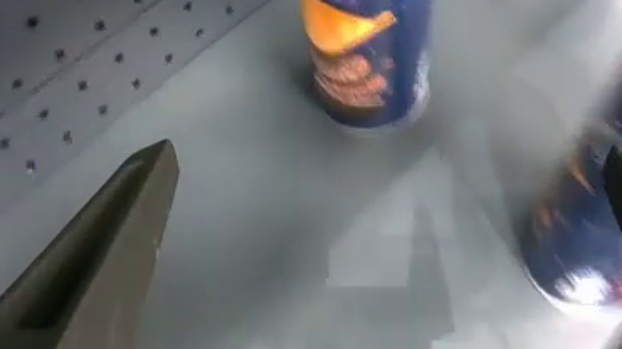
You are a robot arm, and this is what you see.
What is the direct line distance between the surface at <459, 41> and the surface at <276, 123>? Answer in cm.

about 12 cm

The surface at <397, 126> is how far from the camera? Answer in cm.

about 32 cm

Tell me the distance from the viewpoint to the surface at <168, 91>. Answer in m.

about 0.36 m

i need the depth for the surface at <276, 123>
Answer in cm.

about 34 cm

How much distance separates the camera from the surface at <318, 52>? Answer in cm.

about 27 cm

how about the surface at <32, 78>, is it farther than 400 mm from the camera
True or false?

false

